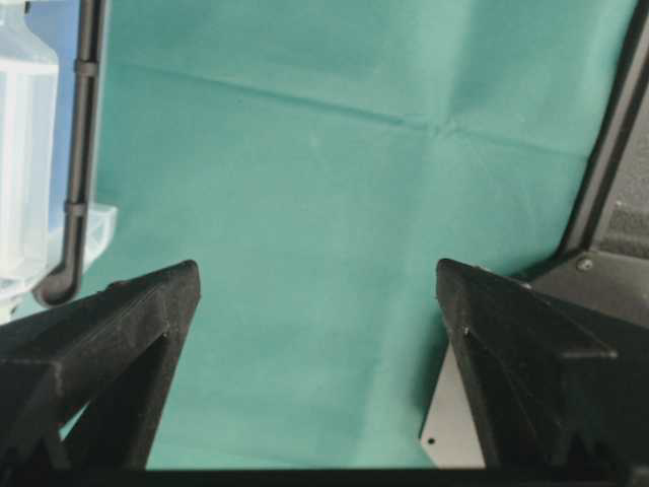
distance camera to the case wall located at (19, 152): 21.9 cm
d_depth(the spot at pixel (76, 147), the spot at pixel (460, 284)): 14.0 cm
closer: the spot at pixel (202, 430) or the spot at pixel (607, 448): The spot at pixel (607, 448)
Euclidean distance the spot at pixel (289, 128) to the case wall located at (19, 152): 18.6 cm
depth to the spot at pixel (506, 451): 11.8 cm
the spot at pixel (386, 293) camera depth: 41.6 cm
